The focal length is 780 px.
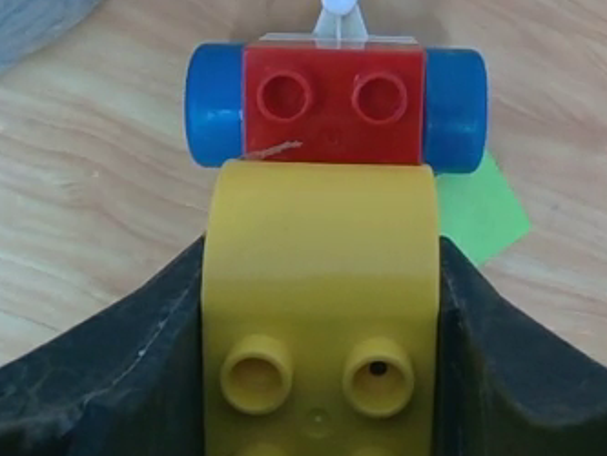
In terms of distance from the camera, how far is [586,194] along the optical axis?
0.208 metres

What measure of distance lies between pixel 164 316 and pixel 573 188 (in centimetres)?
13.9

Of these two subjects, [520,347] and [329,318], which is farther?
[329,318]

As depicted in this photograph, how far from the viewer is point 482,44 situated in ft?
0.633

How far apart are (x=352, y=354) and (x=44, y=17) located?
0.308 feet

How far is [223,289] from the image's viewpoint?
0.365 ft

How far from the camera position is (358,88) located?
0.454 ft

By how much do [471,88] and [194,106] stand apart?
5.7 cm

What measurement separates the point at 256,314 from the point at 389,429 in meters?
0.026

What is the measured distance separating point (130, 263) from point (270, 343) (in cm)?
9.4

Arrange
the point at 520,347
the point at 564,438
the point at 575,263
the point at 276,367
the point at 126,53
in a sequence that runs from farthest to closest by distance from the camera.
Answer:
1. the point at 575,263
2. the point at 126,53
3. the point at 276,367
4. the point at 520,347
5. the point at 564,438

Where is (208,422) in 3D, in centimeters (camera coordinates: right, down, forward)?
(-1.2, 2.5, 10.7)

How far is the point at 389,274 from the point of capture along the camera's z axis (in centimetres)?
11.4

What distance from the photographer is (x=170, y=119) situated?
0.622 feet

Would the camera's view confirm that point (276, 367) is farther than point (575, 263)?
No

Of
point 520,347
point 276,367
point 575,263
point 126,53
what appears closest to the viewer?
point 520,347

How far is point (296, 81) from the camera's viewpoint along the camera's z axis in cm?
13.9

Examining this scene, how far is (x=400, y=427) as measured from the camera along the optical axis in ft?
0.380

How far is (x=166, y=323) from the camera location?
0.101 m

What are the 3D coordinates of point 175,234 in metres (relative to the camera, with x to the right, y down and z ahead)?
(-0.031, 0.001, 0.198)

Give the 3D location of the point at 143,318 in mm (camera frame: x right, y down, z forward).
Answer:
(-20, 11, 104)

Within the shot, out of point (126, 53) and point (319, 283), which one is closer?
point (319, 283)

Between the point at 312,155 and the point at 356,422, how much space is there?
0.162 feet
